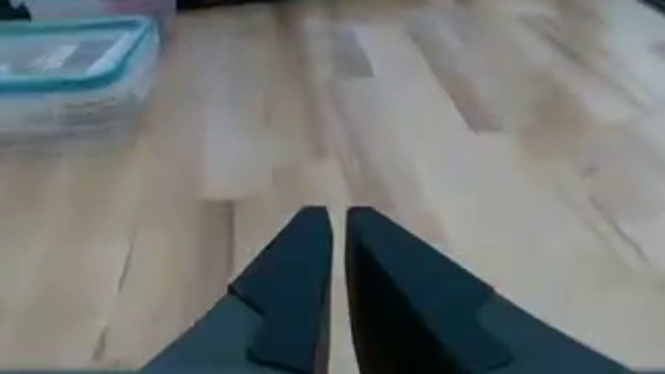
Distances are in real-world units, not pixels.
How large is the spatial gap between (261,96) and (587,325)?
30.8 centimetres

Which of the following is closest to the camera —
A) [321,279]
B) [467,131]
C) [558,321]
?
[321,279]

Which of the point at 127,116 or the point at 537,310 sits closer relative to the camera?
the point at 537,310

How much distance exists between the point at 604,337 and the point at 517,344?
0.861ft

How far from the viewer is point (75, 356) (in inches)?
12.10

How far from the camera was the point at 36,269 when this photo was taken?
36.0 centimetres

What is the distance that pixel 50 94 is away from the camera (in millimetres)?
465

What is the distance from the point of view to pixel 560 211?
15.03 inches

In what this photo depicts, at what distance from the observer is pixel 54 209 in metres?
0.41

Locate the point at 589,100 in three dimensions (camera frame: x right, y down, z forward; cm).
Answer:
(18.4, -6.4, 49.2)

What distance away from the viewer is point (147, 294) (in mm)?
340

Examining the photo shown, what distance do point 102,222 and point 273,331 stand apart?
35.4 centimetres

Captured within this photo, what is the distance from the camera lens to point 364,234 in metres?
0.10

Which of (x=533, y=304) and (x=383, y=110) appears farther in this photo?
(x=383, y=110)

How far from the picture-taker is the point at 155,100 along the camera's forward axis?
0.53m

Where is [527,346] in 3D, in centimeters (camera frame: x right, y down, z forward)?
(1.8, 1.5, 6.5)

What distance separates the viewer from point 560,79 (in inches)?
20.69

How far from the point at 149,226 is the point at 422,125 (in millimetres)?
202

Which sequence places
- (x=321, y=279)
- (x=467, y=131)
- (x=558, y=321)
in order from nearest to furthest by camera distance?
(x=321, y=279)
(x=558, y=321)
(x=467, y=131)

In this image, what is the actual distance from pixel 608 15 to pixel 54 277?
1.778 feet

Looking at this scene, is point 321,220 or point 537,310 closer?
point 321,220

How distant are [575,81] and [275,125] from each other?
0.761 feet

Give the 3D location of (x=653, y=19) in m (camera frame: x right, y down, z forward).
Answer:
(0.293, -0.154, 0.621)
